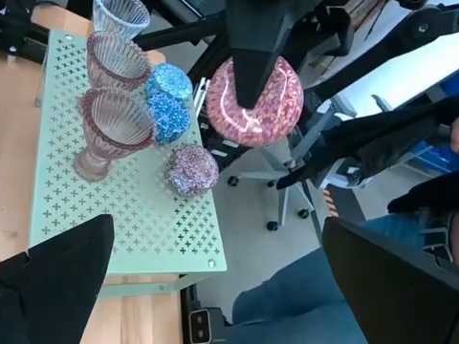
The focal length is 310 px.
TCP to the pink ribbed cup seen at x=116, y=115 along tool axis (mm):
183
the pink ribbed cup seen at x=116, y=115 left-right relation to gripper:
left
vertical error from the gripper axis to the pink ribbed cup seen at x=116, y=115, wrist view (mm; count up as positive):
+11
